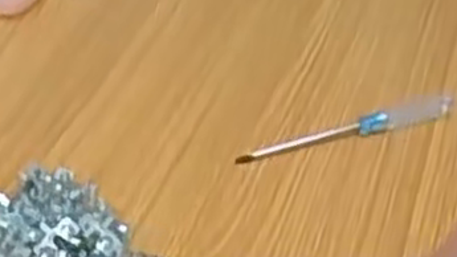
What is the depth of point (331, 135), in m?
0.465
